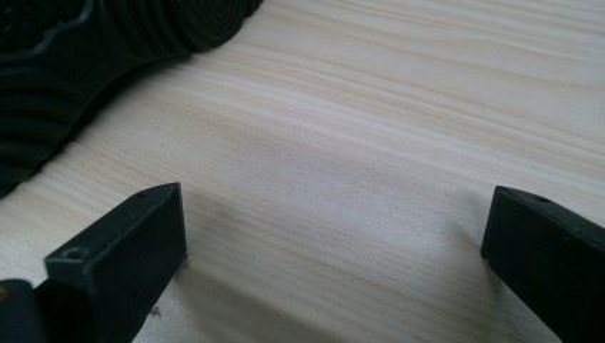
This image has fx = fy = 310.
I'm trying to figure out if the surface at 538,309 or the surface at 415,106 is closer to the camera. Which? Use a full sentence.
Depth-wise, of the surface at 538,309 and the surface at 415,106, the nearer is the surface at 538,309.

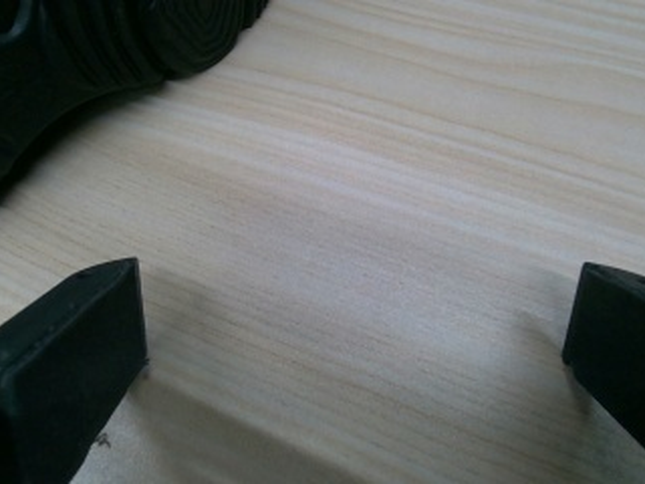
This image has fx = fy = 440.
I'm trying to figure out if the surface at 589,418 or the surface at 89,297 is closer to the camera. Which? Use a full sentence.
Depth-wise, of the surface at 589,418 and the surface at 89,297, the nearer is the surface at 89,297.

